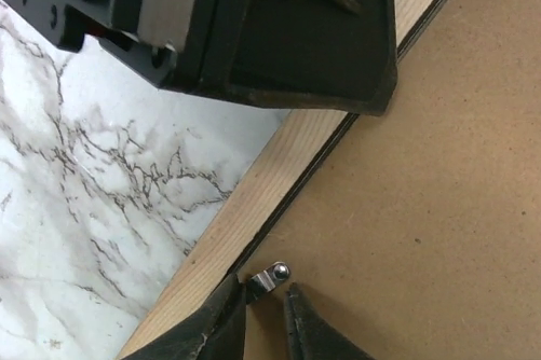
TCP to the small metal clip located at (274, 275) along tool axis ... 0.8 centimetres.
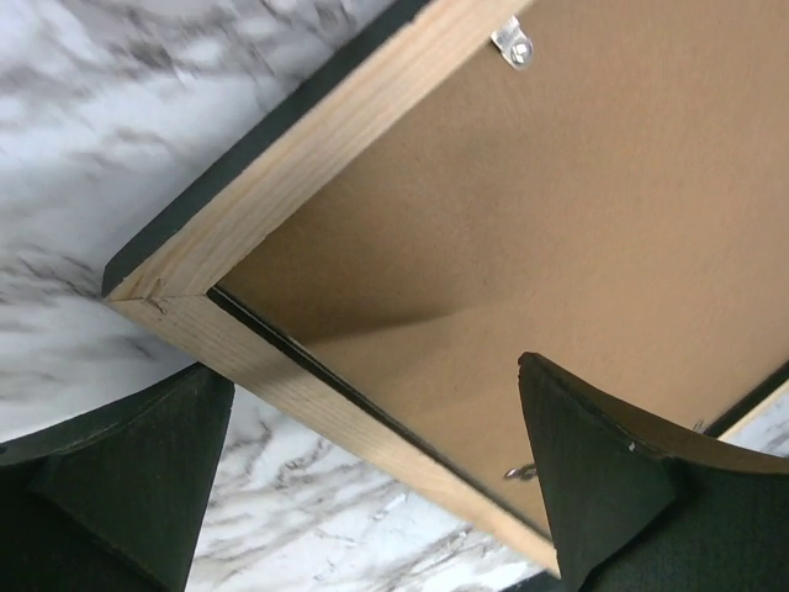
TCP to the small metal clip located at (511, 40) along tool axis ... 5.3 centimetres.
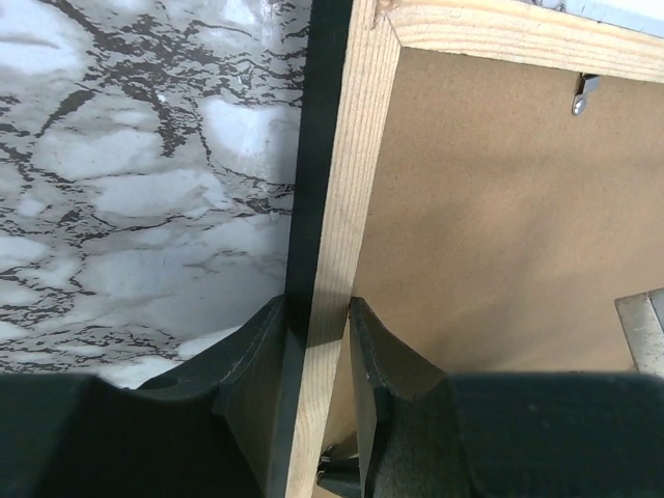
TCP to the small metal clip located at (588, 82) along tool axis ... 7.2 centimetres.
